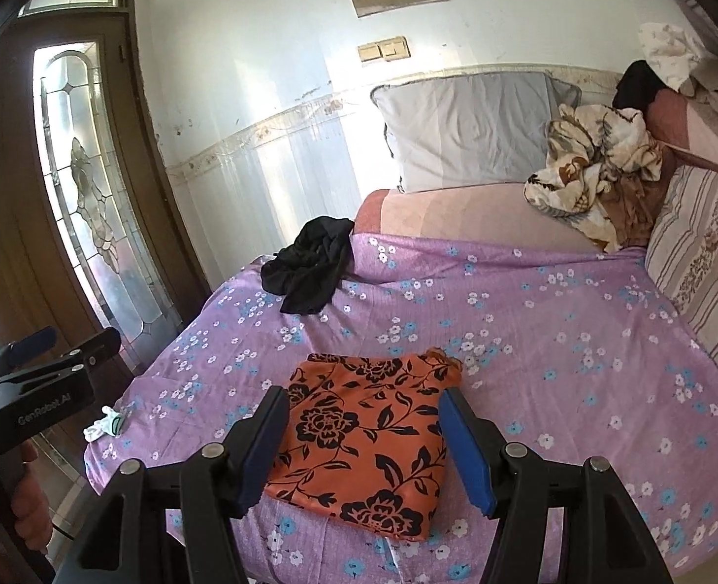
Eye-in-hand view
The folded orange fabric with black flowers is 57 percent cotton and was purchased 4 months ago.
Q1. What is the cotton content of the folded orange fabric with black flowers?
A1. The folded orange fabric is 57 percent cotton.

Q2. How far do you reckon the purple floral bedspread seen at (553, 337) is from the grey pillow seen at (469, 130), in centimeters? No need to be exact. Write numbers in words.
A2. Sixty-four centimetres

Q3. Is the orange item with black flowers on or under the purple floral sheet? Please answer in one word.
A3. On

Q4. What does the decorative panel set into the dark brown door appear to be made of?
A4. Leaded glass

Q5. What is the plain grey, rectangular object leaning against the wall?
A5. It is a pillow.

